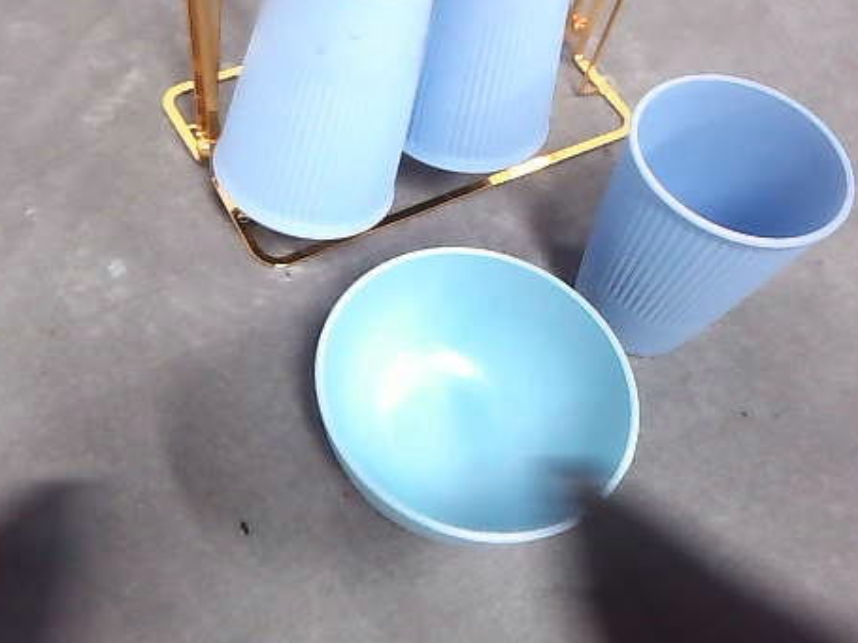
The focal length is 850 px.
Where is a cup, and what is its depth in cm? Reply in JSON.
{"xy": [728, 181], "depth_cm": 36.8}
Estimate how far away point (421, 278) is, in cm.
35.6
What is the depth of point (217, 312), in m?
0.397
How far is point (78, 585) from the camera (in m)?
0.107
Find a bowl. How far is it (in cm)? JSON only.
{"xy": [472, 379], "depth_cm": 37.4}
